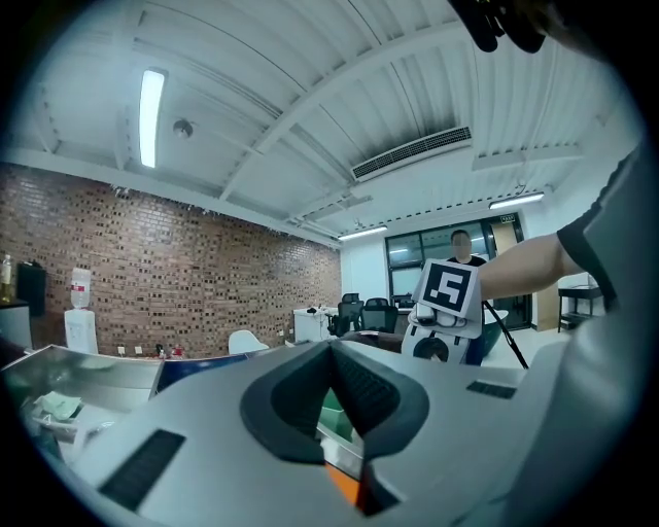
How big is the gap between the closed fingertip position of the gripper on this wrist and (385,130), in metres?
2.595

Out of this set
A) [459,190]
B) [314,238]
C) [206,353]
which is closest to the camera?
[206,353]

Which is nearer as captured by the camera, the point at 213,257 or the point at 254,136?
the point at 254,136

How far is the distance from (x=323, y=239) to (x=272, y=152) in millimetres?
3364

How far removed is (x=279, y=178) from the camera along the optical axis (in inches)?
107.10

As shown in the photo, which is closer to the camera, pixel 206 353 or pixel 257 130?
pixel 257 130

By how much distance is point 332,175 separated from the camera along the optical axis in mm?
2667

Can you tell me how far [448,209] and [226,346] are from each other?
6580 mm

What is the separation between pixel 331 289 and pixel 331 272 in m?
0.622

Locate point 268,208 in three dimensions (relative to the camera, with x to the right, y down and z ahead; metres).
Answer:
(-1.690, -1.284, 3.732)

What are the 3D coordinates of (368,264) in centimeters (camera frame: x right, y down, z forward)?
(119.6, 20.7, 533.6)

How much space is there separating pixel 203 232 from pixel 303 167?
2.318 m

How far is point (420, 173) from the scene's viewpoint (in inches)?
82.47

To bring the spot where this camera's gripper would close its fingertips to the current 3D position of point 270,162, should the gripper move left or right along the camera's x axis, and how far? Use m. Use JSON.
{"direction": "left", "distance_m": 1.084}

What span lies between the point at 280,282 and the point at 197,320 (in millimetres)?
2075

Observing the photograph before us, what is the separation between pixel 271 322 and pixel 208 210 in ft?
9.515

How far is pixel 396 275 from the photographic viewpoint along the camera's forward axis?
4.972 m

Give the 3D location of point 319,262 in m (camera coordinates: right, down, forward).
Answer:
(-0.466, 0.162, 5.108)

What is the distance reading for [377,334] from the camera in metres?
0.718

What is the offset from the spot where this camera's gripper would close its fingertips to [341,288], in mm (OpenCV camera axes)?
(277, 1108, 5687)

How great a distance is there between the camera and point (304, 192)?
10.624ft

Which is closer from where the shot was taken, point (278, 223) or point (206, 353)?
point (206, 353)

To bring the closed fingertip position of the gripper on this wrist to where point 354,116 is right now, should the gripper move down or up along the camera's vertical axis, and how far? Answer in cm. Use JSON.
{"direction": "up", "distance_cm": 188.2}

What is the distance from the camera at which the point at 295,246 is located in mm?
4387

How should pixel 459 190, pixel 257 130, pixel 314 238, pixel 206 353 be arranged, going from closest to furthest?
pixel 257 130
pixel 206 353
pixel 459 190
pixel 314 238

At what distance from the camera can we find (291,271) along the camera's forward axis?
4.191 meters

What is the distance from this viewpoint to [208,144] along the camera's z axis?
168.3 centimetres
